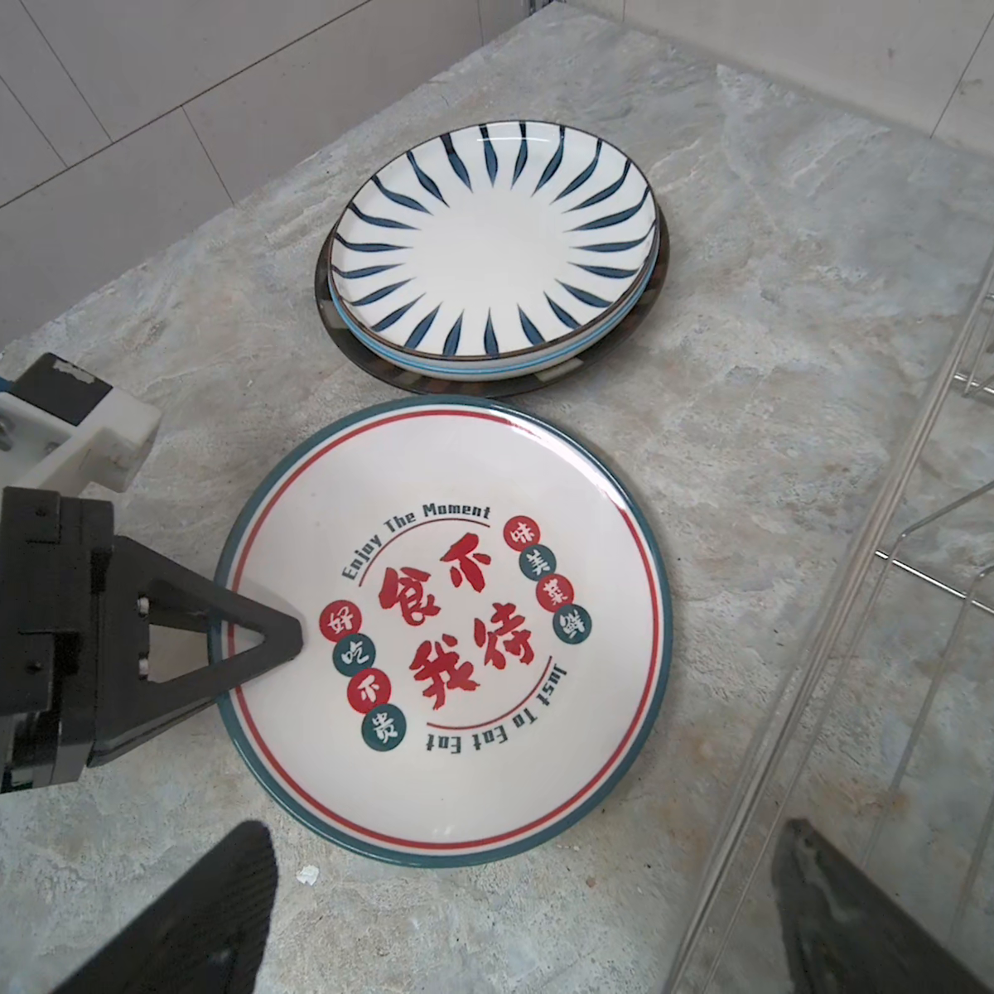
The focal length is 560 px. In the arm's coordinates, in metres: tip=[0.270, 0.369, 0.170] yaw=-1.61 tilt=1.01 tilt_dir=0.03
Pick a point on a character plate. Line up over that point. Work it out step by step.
Character plate: at (443, 628)
Going straight down, the gripper lands at: (543, 875)
Offset right in the picture ≈ -0.043 m
Offset up in the picture ≈ 0.094 m
Picture right, in the arm's axes = (cos(yaw), sin(yaw)) = (cos(-1.61), sin(-1.61)) = (-0.039, -0.999)
Picture up, in the arm's axes = (-sin(yaw), cos(yaw)) = (0.999, -0.039)
Move = offset right * picture right + offset up * picture up = -0.043 * (-0.039, -0.999) + 0.094 * (0.999, -0.039) = (0.096, 0.039) m
New position = tip + move = (0.270, 0.369) + (0.096, 0.039) = (0.366, 0.408) m
Length of the move = sqrt(0.096^2 + 0.039^2) = 0.104 m
Already lined up (within 0.02 m)? 0.104 >= 0.02, so no
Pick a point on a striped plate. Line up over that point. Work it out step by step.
Striped plate: at (490, 249)
Going straight down, the gripper lands at: (543, 875)
Offset right in the picture ≈ -0.019 m
Offset up in the picture ≈ 0.320 m
Picture right, in the arm's axes = (cos(yaw), sin(yaw)) = (cos(-1.61), sin(-1.61)) = (-0.039, -0.999)
Picture up, in the arm's axes = (-sin(yaw), cos(yaw)) = (0.999, -0.039)
Move = offset right * picture right + offset up * picture up = -0.019 * (-0.039, -0.999) + 0.320 * (0.999, -0.039) = (0.320, 0.007) m
New position = tip + move = (0.270, 0.369) + (0.320, 0.007) = (0.590, 0.376) m
Length of the move = sqrt(0.320^2 + 0.007^2) = 0.320 m
Already lined up (within 0.02 m)? 0.320 >= 0.02, so no
